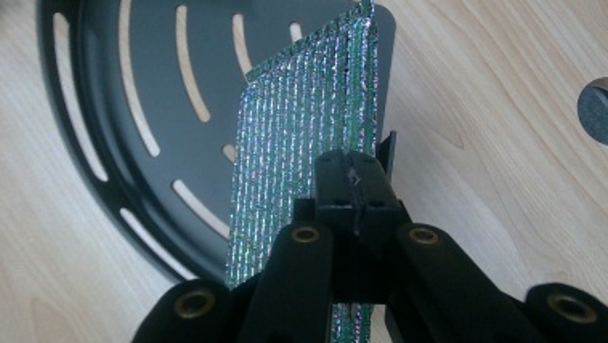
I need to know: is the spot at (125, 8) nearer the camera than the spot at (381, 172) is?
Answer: no
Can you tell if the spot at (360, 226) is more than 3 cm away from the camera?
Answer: yes
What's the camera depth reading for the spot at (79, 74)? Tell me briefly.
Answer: In camera coordinates, the spot at (79, 74) has a depth of 23.4 cm.
